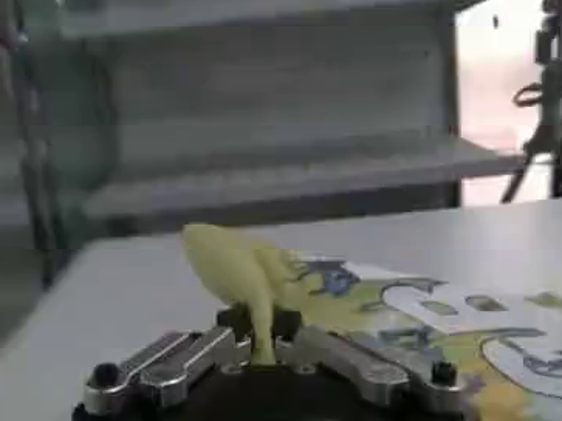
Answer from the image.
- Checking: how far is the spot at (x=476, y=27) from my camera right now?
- 1379 mm
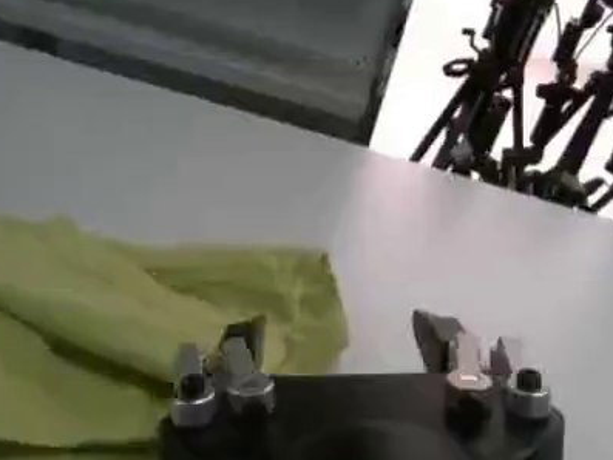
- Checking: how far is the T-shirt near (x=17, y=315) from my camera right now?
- 237 mm
